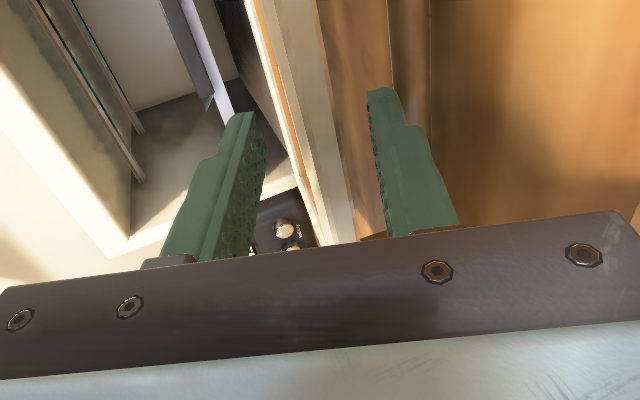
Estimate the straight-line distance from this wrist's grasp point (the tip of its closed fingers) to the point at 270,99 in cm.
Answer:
20.8

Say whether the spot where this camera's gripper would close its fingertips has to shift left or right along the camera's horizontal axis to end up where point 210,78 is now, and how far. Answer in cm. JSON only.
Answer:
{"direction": "left", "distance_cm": 7.6}

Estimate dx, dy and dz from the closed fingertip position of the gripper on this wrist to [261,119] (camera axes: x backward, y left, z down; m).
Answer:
(-0.285, 0.062, -0.060)

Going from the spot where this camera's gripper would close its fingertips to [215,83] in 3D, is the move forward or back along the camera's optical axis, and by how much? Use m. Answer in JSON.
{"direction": "forward", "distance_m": 0.135}

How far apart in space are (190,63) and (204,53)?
1.3cm

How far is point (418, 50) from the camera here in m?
0.133

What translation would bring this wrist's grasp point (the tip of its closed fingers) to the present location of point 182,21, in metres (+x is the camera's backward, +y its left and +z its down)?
(-0.099, 0.085, -0.084)

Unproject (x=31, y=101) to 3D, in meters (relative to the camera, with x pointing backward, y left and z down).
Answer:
(-0.246, 0.180, -0.061)

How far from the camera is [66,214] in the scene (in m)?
0.688

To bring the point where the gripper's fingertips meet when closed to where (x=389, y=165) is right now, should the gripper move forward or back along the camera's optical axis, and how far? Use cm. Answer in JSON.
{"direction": "back", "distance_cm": 4.6}

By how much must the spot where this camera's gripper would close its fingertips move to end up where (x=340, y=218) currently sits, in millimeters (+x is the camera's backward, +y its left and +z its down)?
(-2, -10, 36)

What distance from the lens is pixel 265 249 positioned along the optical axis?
1.923 feet

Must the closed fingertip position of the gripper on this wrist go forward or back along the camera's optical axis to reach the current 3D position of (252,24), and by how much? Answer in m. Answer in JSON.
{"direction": "forward", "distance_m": 0.085}

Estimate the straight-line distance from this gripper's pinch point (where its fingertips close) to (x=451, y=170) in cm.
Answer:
6.3

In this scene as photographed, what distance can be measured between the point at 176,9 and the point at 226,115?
0.080 m

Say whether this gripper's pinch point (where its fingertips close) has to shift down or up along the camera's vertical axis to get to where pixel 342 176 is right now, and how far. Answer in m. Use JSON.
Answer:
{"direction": "down", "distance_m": 0.020}

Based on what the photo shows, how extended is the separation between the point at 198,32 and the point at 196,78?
0.097 feet

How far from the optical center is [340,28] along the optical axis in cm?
22.5

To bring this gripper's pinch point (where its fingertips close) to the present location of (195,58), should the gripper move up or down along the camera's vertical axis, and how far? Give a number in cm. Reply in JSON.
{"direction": "up", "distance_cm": 6.6}

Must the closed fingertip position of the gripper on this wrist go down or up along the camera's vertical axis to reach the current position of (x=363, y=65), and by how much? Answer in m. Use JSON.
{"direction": "up", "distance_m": 0.044}
